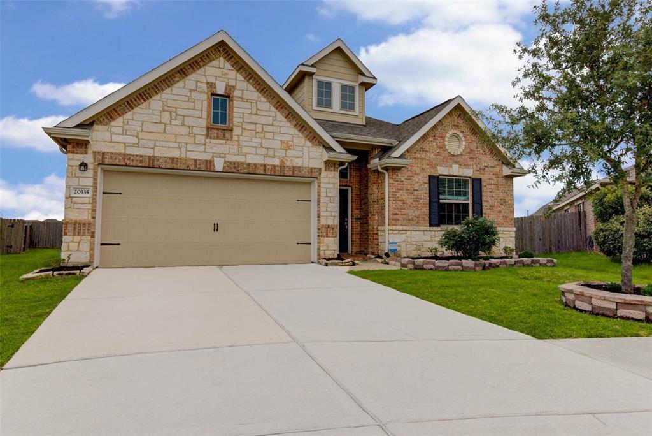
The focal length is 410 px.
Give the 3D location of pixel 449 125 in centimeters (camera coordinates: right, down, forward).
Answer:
(423, -318, 1414)

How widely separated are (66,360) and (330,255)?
341 inches

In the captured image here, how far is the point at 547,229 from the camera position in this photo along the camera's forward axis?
1834 cm

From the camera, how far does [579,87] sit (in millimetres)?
7199

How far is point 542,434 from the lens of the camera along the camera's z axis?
8.80 feet

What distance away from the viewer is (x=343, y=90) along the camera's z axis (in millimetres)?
16359

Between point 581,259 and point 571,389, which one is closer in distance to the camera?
point 571,389

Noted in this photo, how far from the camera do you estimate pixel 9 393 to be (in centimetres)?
322

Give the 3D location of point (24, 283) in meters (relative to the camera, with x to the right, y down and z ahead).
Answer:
(-6.16, 1.35, 8.42)

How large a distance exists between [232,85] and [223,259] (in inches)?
190

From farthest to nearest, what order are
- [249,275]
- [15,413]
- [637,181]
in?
[249,275], [637,181], [15,413]

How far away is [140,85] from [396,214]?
26.7 ft

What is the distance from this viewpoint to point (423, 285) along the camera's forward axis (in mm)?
8656

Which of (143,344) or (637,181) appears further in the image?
(637,181)

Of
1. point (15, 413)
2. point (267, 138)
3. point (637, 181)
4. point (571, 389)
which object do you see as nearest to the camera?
point (15, 413)

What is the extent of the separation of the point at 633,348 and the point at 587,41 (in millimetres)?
5228

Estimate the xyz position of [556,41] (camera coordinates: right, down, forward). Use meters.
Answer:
(4.24, -3.25, 7.57)

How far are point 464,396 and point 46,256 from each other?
16390 millimetres

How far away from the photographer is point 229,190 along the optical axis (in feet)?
37.8

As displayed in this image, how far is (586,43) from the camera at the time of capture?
7156mm

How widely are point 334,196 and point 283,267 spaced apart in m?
2.74

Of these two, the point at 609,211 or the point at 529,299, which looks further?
the point at 609,211

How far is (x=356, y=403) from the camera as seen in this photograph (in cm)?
304
